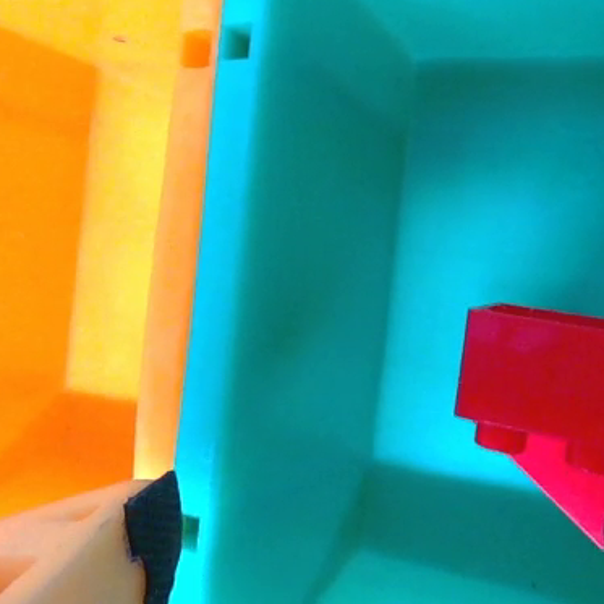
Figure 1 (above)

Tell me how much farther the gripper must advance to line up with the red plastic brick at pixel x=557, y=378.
27mm
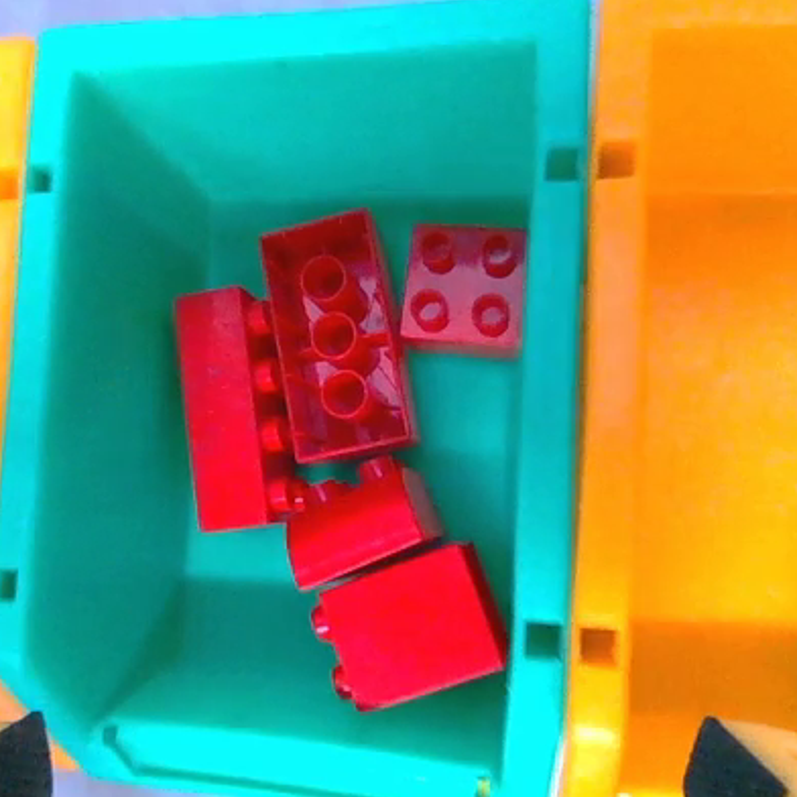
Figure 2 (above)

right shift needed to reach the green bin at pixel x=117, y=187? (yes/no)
No
